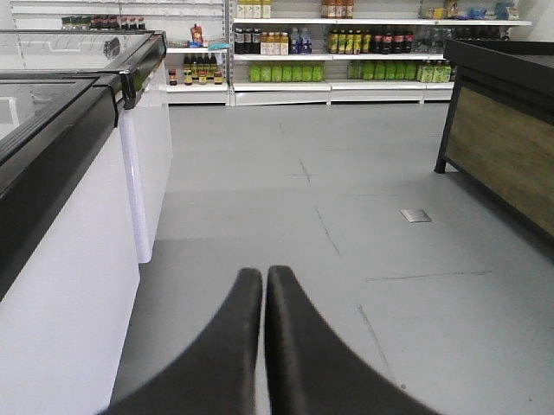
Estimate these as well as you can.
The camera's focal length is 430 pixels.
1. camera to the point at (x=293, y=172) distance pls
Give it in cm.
approximately 251.2 cm
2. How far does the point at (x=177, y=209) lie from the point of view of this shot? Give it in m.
approximately 2.080 m
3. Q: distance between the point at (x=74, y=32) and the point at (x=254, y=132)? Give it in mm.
approximately 1758 mm
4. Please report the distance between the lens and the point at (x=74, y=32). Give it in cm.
approximately 150.2 cm
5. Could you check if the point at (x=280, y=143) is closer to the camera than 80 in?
no
